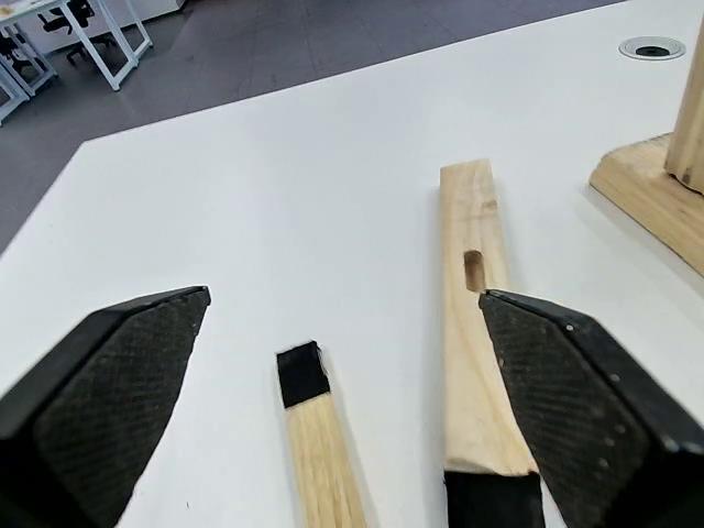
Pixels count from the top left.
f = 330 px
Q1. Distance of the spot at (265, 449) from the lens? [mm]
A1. I'd say 184 mm.

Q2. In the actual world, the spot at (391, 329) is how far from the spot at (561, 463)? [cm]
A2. Just about 15.1 cm.

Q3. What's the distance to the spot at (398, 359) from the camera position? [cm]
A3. Estimated at 20.1 cm.

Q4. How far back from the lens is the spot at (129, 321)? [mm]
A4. 66 mm from the camera.

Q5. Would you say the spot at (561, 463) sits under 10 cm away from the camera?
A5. Yes.

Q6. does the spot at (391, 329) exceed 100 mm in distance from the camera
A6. Yes.

